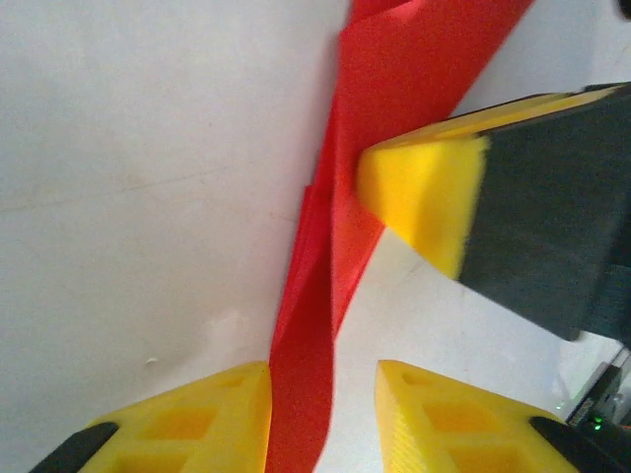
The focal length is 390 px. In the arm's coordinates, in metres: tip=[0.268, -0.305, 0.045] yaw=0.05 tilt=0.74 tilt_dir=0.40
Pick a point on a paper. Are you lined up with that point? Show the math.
Paper: pixel (315, 325)
Where the gripper would land if lowered straight down: (261, 339)
Offset right in the picture ~ 0.019 m
Offset up in the picture ~ 0.000 m
Picture right, in the arm's axes = (cos(yaw), sin(yaw)) = (cos(0.05), sin(0.05)) = (0.999, 0.050)
Picture up, in the arm's axes = (-sin(yaw), cos(yaw)) = (-0.050, 0.999)
Move = offset right * picture right + offset up * picture up = 0.019 * (0.999, 0.050) + 0.000 * (-0.050, 0.999) = (0.019, 0.001) m
Goal = tip + move = (0.268, -0.305) + (0.019, 0.001) = (0.287, -0.304) m
Length of the move = sqrt(0.019**2 + 0.001**2) = 0.019 m
Lined up (within 0.02 m)? 0.019 < 0.02, so yes
